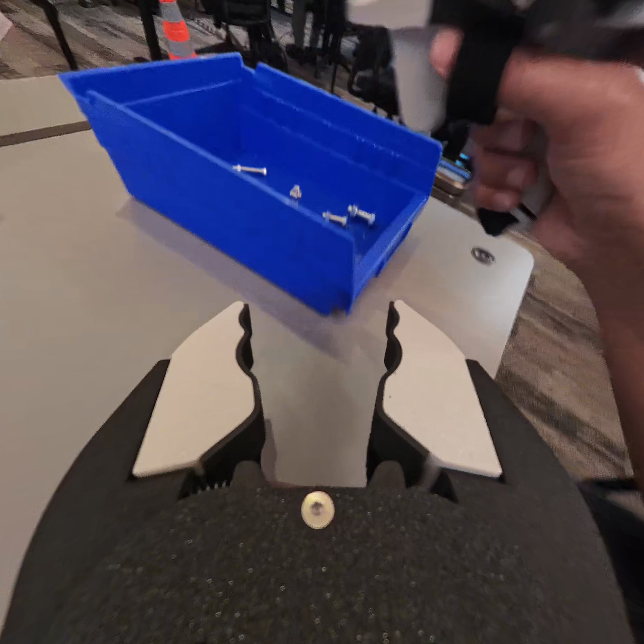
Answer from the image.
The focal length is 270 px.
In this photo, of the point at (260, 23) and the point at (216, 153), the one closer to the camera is the point at (216, 153).
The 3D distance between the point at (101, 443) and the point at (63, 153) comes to 43.6 cm.
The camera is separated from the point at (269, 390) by 21.1 cm.
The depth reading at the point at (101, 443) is 6.4 cm.
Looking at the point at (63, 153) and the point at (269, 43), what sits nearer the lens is the point at (63, 153).
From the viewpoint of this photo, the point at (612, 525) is 21.8 cm away.
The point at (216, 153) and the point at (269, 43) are 318.2 cm apart.
